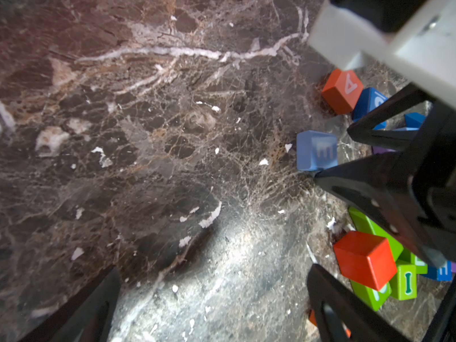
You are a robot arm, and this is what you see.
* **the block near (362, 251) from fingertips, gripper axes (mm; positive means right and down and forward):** (119, 37, 45)
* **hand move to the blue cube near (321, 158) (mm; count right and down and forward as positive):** (86, -24, 76)
